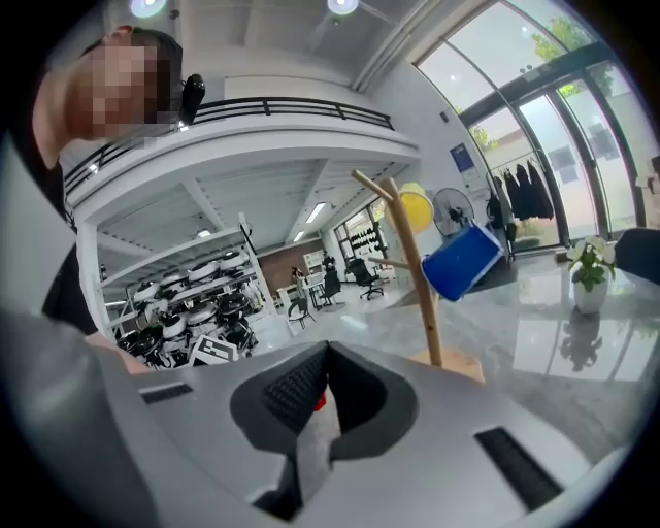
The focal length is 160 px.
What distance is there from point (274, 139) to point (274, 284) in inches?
164.31

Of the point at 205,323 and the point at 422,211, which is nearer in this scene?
the point at 422,211

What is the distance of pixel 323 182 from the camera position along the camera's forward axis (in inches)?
120.12

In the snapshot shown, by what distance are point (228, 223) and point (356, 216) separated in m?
3.69

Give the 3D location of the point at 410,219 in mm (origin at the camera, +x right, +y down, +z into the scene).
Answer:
(114, -69, 210)

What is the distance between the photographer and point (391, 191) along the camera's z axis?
0.19 metres

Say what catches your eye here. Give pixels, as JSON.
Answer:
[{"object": "big windows", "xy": [562, 125]}]

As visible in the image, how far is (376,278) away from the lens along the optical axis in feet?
12.56

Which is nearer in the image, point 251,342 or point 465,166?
point 251,342

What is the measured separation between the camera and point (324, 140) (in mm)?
1669

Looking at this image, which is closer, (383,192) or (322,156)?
(383,192)

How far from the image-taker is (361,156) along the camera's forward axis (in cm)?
208.6

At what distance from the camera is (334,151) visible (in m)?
1.80

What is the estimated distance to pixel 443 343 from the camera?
28.5 centimetres

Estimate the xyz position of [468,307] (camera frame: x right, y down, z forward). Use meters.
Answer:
(0.398, 0.125, 0.364)

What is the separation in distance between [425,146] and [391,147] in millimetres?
911

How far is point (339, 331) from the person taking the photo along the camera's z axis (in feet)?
1.82

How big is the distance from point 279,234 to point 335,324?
4654 millimetres
